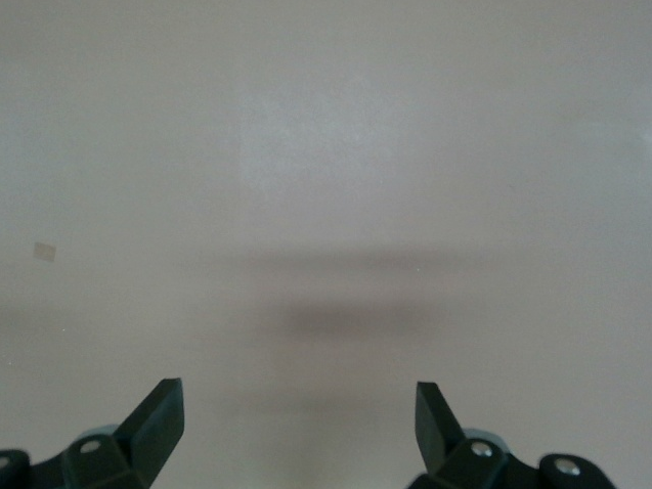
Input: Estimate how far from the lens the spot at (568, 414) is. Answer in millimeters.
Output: 581 millimeters
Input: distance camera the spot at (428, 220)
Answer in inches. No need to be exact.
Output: 21 inches
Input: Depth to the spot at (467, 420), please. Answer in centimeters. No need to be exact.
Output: 59 centimeters
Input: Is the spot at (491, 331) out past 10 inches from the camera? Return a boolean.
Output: true
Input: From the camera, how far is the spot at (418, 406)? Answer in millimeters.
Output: 143 millimeters
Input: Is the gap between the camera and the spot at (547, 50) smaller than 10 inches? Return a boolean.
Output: false
